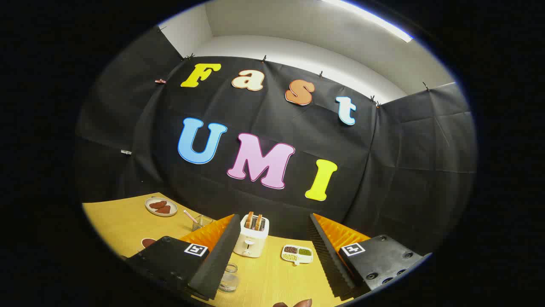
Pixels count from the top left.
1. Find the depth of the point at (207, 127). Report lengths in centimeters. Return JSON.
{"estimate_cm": 77.2}
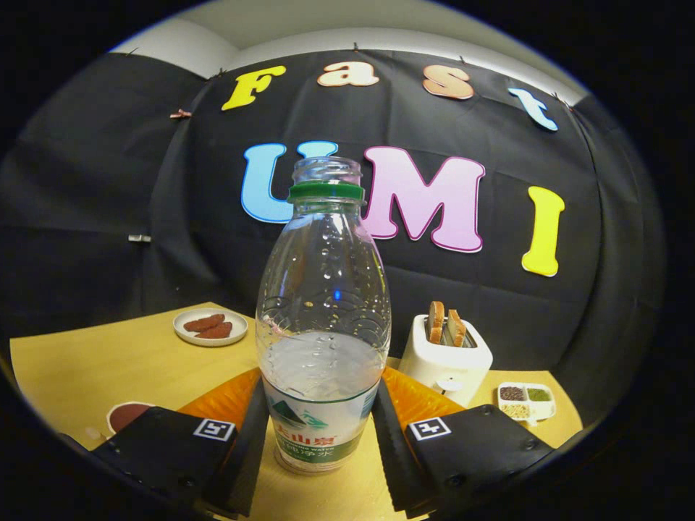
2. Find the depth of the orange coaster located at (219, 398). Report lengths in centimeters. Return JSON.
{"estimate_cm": 8.2}
